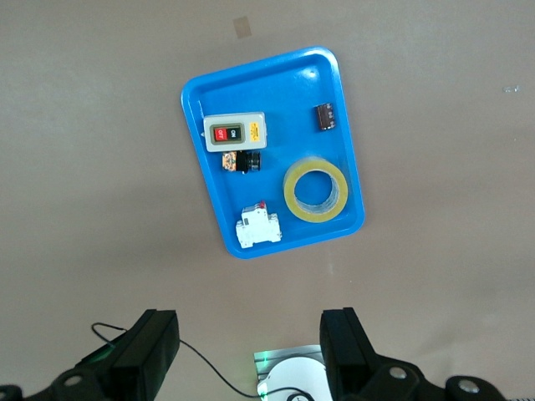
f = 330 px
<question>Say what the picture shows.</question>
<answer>It shows a blue tray of electrical parts and a roll of tape, seen from above with black gripper fingers at the bottom edge.</answer>
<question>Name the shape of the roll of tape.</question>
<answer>A round ring</answer>
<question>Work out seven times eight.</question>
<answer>Seven times eight is 56.</answer>
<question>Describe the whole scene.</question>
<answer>A blue tray sits on a plain greyish-brown surface, holding a roll of yellowish tape, a grey switch box with red and black buttons, a white electrical device and a couple of small dark parts. Two black gripper fingers reach in from the bottom of the view, with a thin black cable and a round white object near them.</answer>
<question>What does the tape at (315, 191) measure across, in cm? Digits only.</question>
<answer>11.7</answer>
